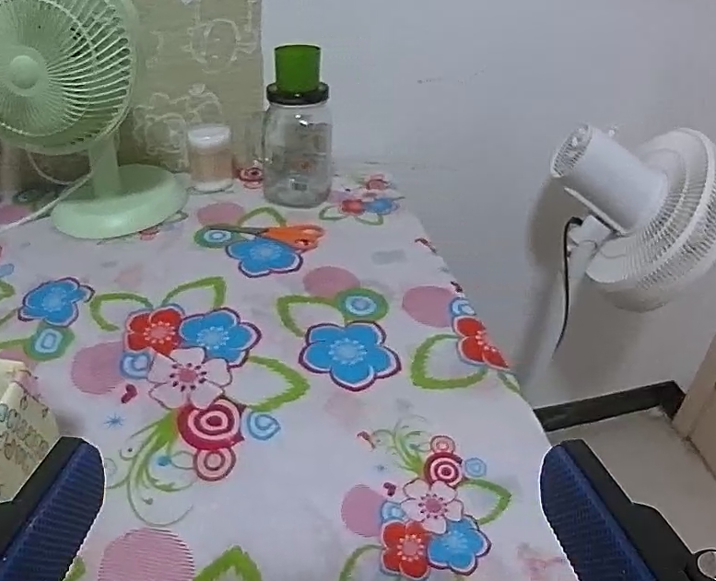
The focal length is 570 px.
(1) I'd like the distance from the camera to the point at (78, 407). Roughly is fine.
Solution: 39 centimeters.
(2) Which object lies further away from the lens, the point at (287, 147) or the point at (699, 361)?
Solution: The point at (699, 361).
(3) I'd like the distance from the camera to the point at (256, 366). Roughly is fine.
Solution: 44 centimeters.
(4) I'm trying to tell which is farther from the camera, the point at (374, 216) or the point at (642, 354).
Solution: The point at (642, 354).
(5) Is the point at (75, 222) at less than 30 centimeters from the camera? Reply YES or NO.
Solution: NO.
